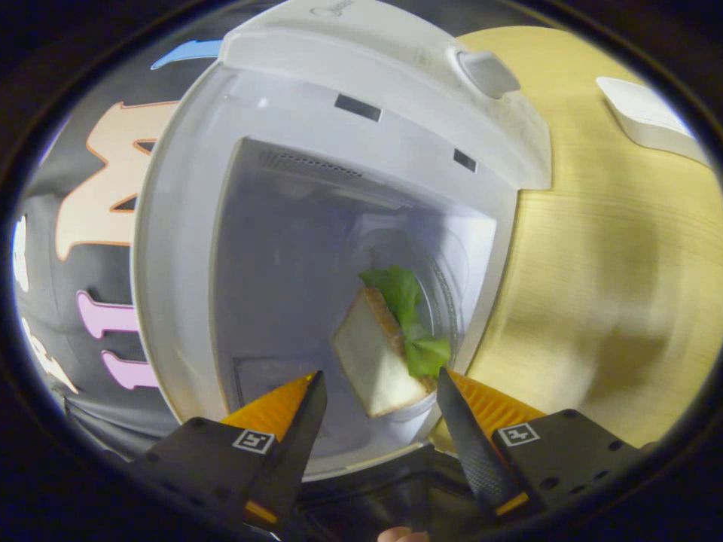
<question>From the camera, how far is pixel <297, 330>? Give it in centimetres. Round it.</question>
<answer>Its depth is about 34 cm.</answer>
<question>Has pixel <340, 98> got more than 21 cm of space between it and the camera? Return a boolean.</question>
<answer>False</answer>
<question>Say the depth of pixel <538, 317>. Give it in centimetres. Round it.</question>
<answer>About 16 cm.</answer>
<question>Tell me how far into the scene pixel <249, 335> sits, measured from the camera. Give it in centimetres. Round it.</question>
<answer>Close to 30 cm.</answer>
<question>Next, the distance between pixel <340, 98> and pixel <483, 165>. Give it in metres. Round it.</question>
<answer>Just about 0.11 m.</answer>
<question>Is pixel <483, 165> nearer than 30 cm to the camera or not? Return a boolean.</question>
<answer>True</answer>
